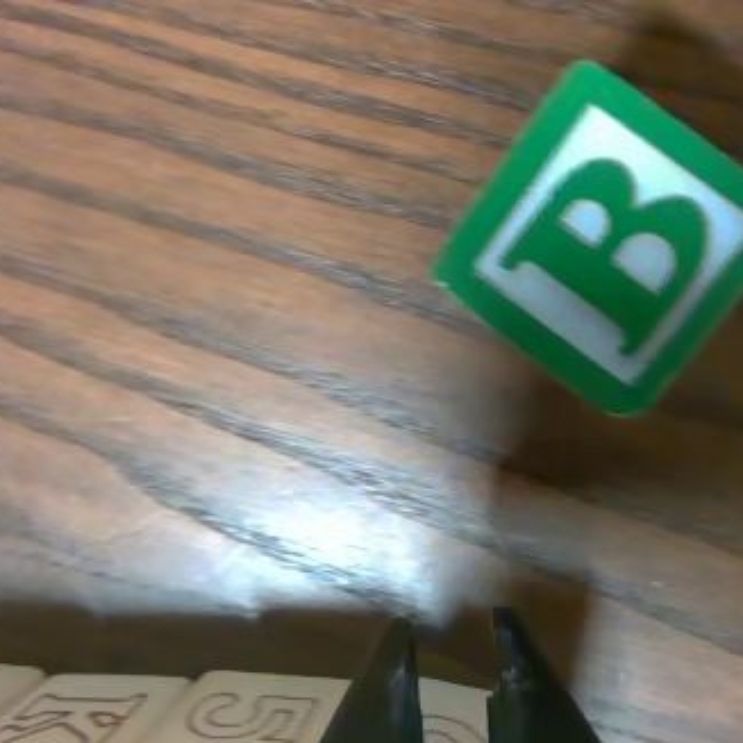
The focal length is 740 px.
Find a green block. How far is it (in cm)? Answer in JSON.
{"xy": [623, 230], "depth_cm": 8.2}
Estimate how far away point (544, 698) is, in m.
0.069
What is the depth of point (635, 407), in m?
0.085
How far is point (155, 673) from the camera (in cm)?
13.3
